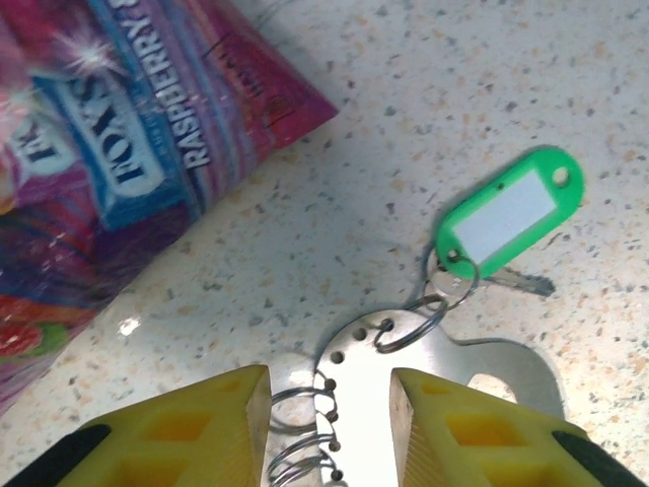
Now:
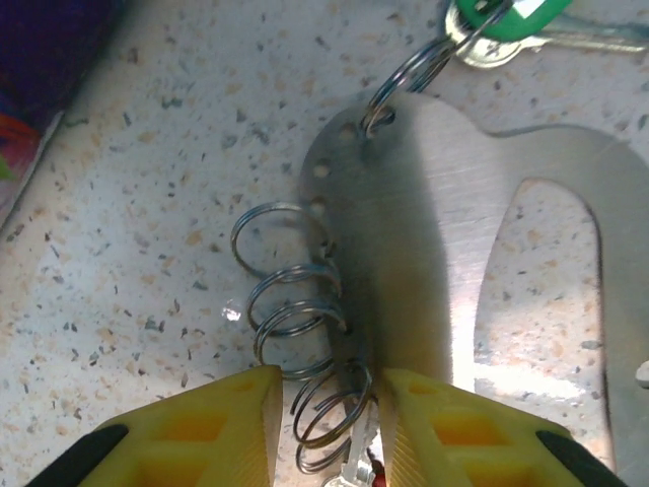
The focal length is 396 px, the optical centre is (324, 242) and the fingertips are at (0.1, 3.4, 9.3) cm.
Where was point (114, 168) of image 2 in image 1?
[150, 331]
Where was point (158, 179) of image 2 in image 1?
[189, 343]
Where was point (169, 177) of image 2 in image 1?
[199, 342]
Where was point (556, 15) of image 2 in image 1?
[499, 268]
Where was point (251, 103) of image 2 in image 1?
[278, 295]
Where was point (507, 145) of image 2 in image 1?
[465, 350]
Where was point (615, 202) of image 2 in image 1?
[526, 387]
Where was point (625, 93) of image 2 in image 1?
[534, 317]
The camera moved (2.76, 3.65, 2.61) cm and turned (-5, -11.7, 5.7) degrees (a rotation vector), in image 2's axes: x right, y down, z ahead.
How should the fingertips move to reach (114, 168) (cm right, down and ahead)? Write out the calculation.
Match in image 1: (150, 331)
Lens distortion: small
With the camera's turn undone = (150, 331) rotated by (5, 11.7, -5.7) degrees = (249, 303)
Parallax in x = 249 - 114 = 135 px
Pixels from centre = 249 - 324 = -75 px
Depth = (focal length * move right - pixels from centre * move ahead) / parallax = (396 * 2.76 - (-75) * 2.61) / 135 = (1092.96 - (-195.75)) / 135 = 1288.71 / 135 = 9.5 cm
Right of the camera = (x - centre x) * depth / focal length = (114 - 324) * 9.5 / 396 = -5.0 cm
Down from the camera = (y - centre y) * depth / focal length = (168 - 242) * 9.5 / 396 = -1.8 cm
Offset = (right, down, depth) - fingertips = (-5.0, -1.8, 9.5) - (0.1, 3.4, 9.3) = (-5.1, -5.2, 0.2) cm
Between the fingers? no
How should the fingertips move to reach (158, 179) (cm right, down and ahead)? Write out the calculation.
Match in image 1: (189, 343)
Lens distortion: small
With the camera's turn undone = (189, 343) rotated by (5, 11.7, -5.7) degrees = (284, 311)
Parallax in y = 311 - 179 = 132 px
Pixels from centre = 311 - 242 = 69 px
Depth = (focal length * move down - pixels from centre * move ahead) / parallax = (396 * 3.65 - 69 * 2.61) / 132 = (1445.4 - 180.09) / 132 = 1265.31 / 132 = 9.6 cm
Right of the camera = (x - centre x) * depth / focal length = (158 - 324) * 9.6 / 396 = -4.0 cm
Down from the camera = (y - centre y) * depth / focal length = (179 - 242) * 9.6 / 396 = -1.5 cm
Offset = (right, down, depth) - fingertips = (-4.0, -1.5, 9.6) - (0.1, 3.4, 9.3) = (-4.1, -4.9, 0.3) cm
Between the fingers? no
